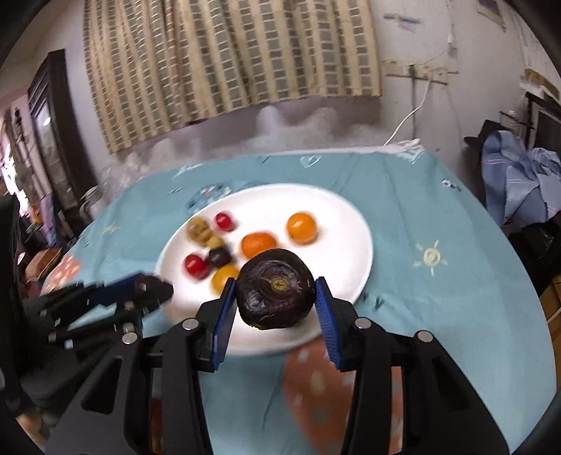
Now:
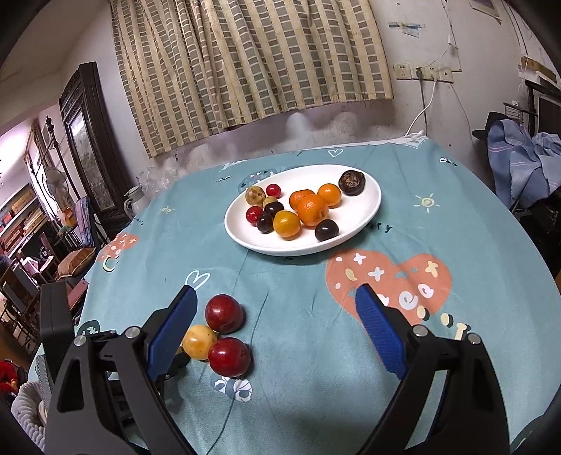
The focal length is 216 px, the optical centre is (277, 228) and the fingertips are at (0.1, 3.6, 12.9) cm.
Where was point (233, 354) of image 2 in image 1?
out of view
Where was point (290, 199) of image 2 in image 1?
[242, 245]
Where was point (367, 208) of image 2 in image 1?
[350, 268]
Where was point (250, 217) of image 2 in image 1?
[187, 270]
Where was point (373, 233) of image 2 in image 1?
[356, 310]
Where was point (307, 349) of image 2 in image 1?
out of view
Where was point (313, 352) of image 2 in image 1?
out of view
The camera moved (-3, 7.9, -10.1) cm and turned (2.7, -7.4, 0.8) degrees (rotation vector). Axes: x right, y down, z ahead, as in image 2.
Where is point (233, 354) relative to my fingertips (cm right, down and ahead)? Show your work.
In image 1: out of view, so can't triangulate
Depth ≈ 16.0 cm
Right of the camera ≈ -3.8 cm
Down from the camera ≈ 10.8 cm
From the fingertips = (right, down, depth) - fingertips = (-3.8, 10.8, 16.0) - (0.1, 3.6, 12.9) = (-3.9, 7.2, 3.1) cm
Between the fingers? no
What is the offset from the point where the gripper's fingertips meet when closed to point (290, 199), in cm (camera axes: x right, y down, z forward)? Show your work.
In image 1: (242, 245)
Lens distortion: small
Corrected for the turn = (242, 245) rotated by (-2.7, 7.4, -0.8) degrees = (270, 255)
Parallax in y = 255 - 199 = 56 px
Pixels from centre = 255 - 228 = 27 px
Depth = (focal length * move down - pixels from centre * move ahead) / parallax = (216 * 7.9 - 27 * (-10.1)) / 56 = (1706.4 - (-272.7)) / 56 = 1979.1 / 56 = 35.3 cm
Right of the camera = (x - centre x) * depth / focal length = (290 - 277) * 35.3 / 216 = 2.1 cm
Down from the camera = (y - centre y) * depth / focal length = (199 - 228) * 35.3 / 216 = -4.7 cm
From the fingertips = (right, down, depth) - fingertips = (2.1, -4.7, 35.3) - (0.1, 3.6, 12.9) = (2.0, -8.3, 22.4) cm
Between the fingers? no
